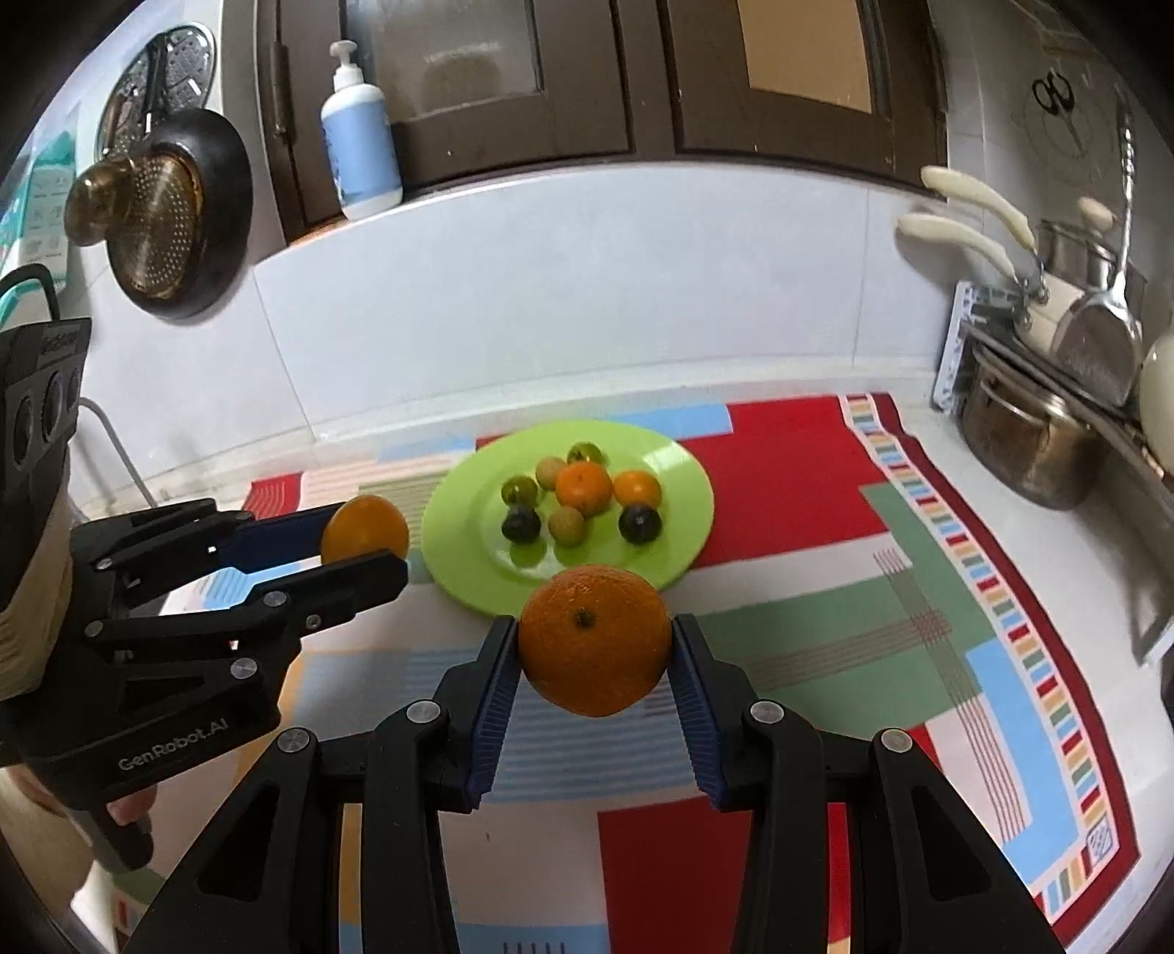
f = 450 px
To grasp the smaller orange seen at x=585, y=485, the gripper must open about 4.2 cm.
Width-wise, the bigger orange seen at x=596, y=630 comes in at 3.8 cm.
